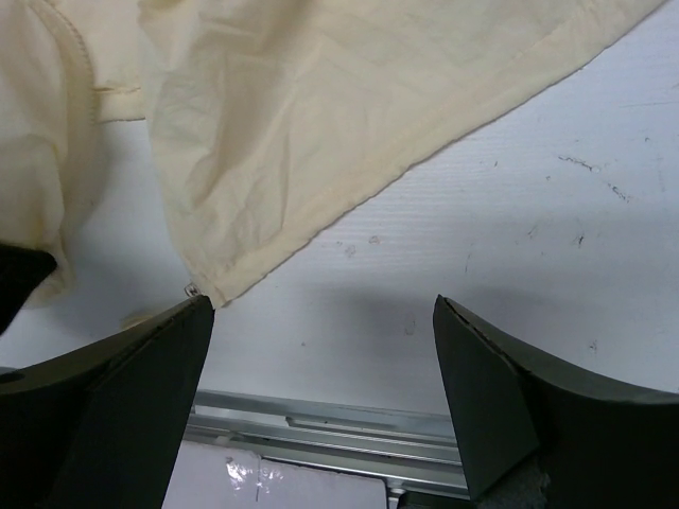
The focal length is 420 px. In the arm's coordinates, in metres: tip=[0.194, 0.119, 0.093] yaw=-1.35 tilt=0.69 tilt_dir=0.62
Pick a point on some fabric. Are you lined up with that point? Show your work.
Fabric: pixel (289, 108)
Spot straight below the gripper: (374, 253)
Gap right in the image ≈ -0.048 m
Gap up in the image ≈ 0.075 m
Image right, in the arm's axes = (cos(yaw), sin(yaw)) = (cos(-1.35), sin(-1.35)) = (0.219, -0.976)
Image up, in the arm's axes = (-sin(yaw), cos(yaw)) = (0.976, 0.219)
Move = gap right * image right + gap up * image up = -0.048 * (0.219, -0.976) + 0.075 * (0.976, 0.219) = (0.063, 0.063) m
New position = tip + move = (0.194, 0.119) + (0.063, 0.063) = (0.257, 0.182) m
Distance to move = sqrt(0.063^2 + 0.063^2) = 0.089 m
Lined up (within 0.02 m)? 0.089 >= 0.02, so no
